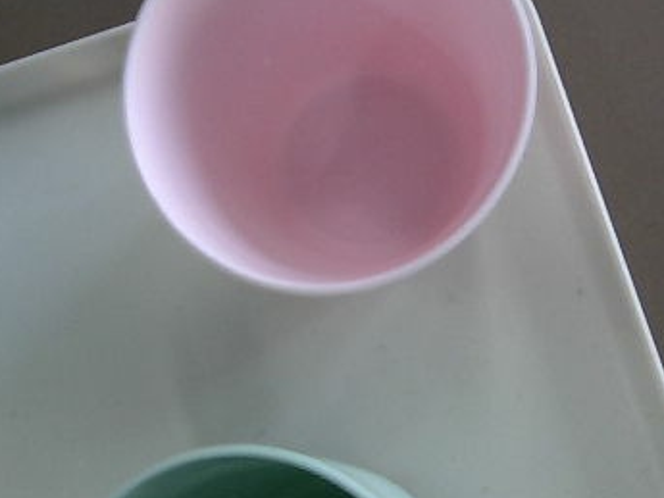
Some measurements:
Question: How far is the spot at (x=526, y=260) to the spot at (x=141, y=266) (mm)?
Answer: 105 millimetres

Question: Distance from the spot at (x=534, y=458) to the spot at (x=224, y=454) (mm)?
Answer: 94 millimetres

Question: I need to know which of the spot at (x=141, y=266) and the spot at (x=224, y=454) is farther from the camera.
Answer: the spot at (x=141, y=266)

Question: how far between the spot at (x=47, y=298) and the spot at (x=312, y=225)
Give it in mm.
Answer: 78 millimetres

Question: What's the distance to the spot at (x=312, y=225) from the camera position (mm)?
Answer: 238 millimetres

